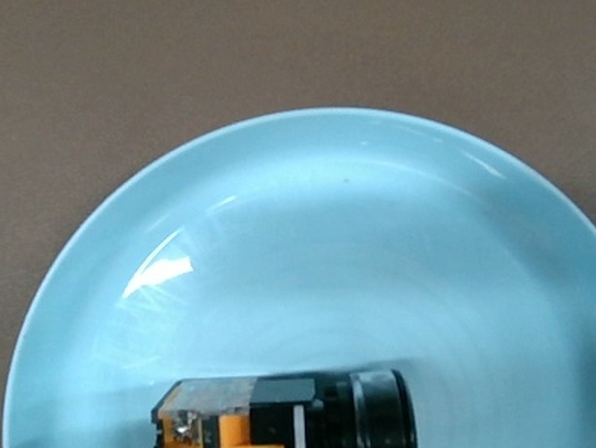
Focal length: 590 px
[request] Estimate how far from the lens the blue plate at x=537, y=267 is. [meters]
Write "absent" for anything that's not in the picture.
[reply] 0.170 m
